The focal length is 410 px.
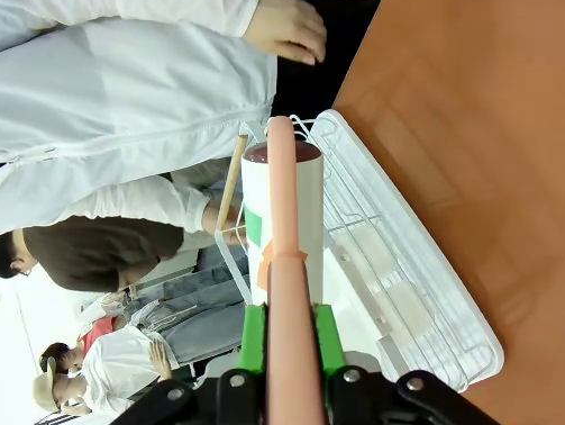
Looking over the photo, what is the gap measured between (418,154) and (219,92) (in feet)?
0.982

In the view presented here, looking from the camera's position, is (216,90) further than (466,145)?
Yes

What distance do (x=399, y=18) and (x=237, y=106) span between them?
28.0cm

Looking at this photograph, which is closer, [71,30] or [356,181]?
[71,30]

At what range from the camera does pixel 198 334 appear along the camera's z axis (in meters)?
1.844

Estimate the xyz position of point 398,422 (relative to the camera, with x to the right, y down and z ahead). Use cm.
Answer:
(3.0, 5.5, 9.4)

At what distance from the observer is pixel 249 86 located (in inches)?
23.83

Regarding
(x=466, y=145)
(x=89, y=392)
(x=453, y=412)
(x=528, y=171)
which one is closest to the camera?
(x=453, y=412)

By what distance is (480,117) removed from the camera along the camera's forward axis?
38.2 cm

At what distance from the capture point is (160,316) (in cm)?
189.8

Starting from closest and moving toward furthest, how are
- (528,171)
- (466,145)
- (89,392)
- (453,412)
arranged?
(453,412)
(528,171)
(466,145)
(89,392)

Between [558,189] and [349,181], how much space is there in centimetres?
31.5

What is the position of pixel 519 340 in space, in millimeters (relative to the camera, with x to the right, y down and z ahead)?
(270, 145, 395)

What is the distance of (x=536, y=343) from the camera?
373 millimetres

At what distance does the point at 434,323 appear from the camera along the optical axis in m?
0.418

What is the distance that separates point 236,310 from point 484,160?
174.0 centimetres

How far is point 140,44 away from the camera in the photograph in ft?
1.610

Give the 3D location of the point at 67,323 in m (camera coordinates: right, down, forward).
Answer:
(-2.153, 1.080, 3.584)

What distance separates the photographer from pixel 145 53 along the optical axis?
0.498 m

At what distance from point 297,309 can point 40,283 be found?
456.1 cm

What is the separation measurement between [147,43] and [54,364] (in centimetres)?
180.1

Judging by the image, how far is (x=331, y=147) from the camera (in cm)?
60.1

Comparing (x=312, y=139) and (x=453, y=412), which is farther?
(x=312, y=139)
